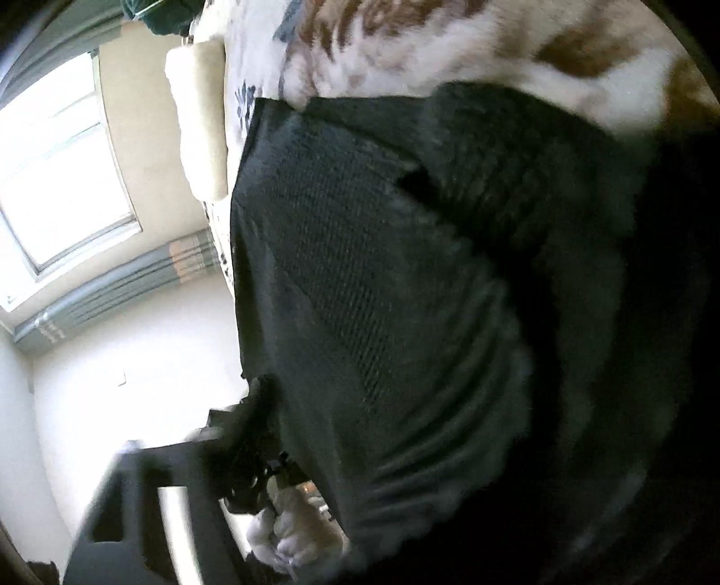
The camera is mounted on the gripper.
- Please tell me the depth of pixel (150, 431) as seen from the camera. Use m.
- 1.35 m
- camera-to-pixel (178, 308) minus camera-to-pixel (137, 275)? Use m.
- 0.30 m
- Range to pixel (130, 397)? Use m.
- 1.40 m
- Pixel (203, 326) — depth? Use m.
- 1.80 m
